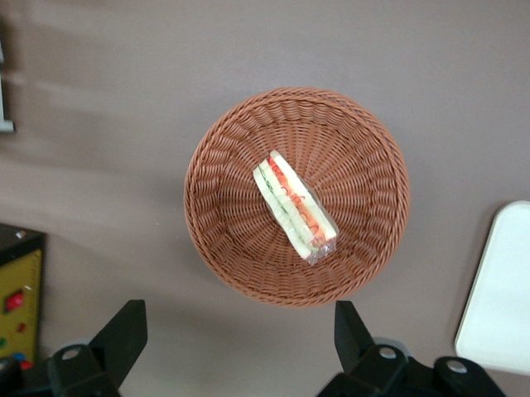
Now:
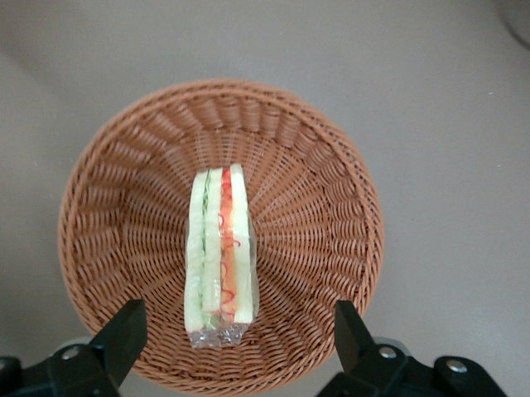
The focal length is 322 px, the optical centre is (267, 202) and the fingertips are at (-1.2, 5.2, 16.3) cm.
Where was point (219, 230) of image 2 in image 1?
[287, 196]
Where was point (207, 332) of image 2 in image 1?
[315, 253]
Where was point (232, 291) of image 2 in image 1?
[315, 225]
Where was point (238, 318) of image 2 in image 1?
[327, 236]
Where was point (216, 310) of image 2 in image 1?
[313, 239]
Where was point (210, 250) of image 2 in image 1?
[289, 210]
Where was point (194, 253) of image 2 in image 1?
[281, 217]
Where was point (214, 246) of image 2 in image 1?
[290, 207]
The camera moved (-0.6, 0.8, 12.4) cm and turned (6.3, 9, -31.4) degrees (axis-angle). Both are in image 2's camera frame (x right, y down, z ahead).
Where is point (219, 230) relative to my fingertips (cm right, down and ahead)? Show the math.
In image 1: (287, 196)
Lens distortion: small, but the point shifts too little to triangulate reliably
Estimated depth ~ 25.4 cm
Right of the camera = (x - centre x) * depth / focal length = (219 - 267) * 25.4 / 322 = -3.8 cm
Down from the camera = (y - centre y) * depth / focal length = (230 - 202) * 25.4 / 322 = 2.2 cm
Offset = (right, down, depth) - fingertips = (-3.8, 2.2, 25.4) - (-1.2, 5.2, 16.3) = (-2.6, -3.0, 9.1) cm
Would the fingertips close on that exact spot? no
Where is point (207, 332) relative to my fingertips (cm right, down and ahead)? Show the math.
In image 1: (315, 253)
Lens distortion: small
With the camera's turn undone = (315, 253) rotated by (-6.3, -9, 31.4) degrees = (223, 293)
Shift in y = 293 - 332 = -39 px
Pixels from centre = 293 - 202 = 91 px
Depth = (focal length * move down - pixels from centre * move ahead) / shift = (322 * 0.8 - 91 * 12.4) / (-39) = (257.6 - 1128.4) / (-39) = -870.8 / (-39) = 22.3 cm
Right of the camera = (x - centre x) * depth / focal length = (207 - 267) * 22.3 / 322 = -4.2 cm
Down from the camera = (y - centre y) * depth / focal length = (332 - 202) * 22.3 / 322 = 9.0 cm
Offset = (right, down, depth) - fingertips = (-4.2, 9.0, 22.3) - (-1.2, 5.2, 16.3) = (-3.0, 3.8, 6.0) cm
Would the fingertips close on that exact spot? no
